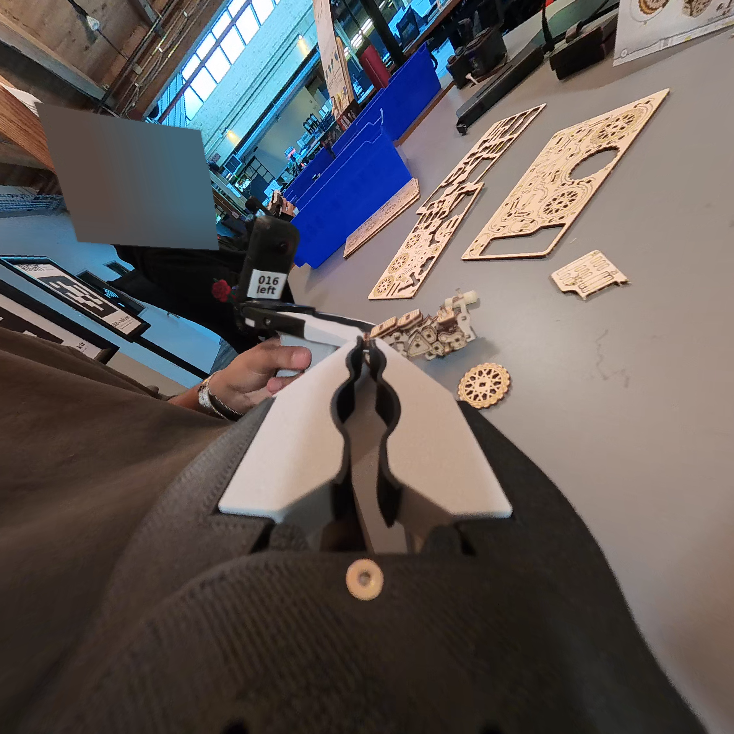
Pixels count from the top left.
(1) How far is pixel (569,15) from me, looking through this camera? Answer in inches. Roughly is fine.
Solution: Roughly 19 inches.
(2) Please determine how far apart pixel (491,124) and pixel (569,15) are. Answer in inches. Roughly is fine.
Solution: Around 9 inches.
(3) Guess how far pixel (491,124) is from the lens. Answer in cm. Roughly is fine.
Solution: That's 46 centimetres.
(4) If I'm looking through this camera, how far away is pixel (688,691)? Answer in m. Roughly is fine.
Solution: It's about 0.09 metres away.
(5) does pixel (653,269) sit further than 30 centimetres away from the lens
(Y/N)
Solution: N
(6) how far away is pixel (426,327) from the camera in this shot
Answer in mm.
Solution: 214 millimetres or so.
